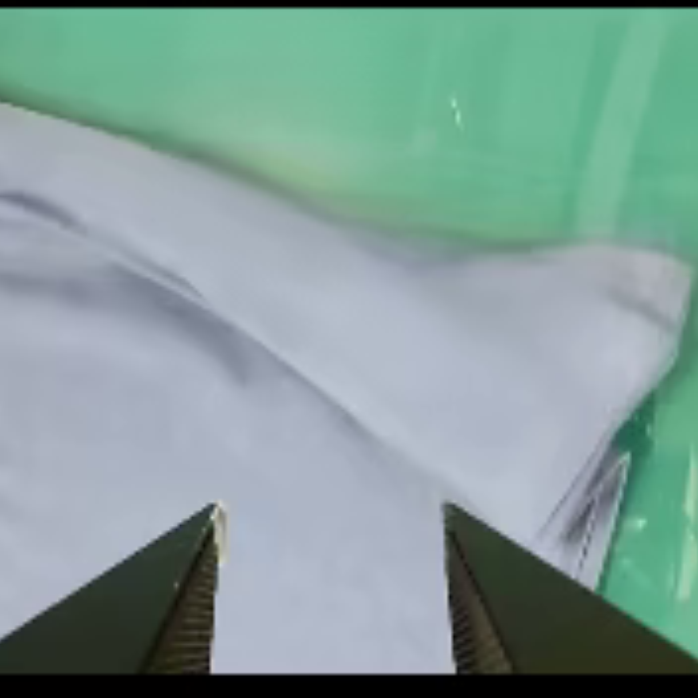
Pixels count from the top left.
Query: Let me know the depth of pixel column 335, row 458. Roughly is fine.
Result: 32 centimeters
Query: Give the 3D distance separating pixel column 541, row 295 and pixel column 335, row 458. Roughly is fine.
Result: 9 centimeters
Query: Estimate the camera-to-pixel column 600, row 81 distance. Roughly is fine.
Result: 30 centimeters
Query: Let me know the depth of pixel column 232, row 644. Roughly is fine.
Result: 33 centimeters
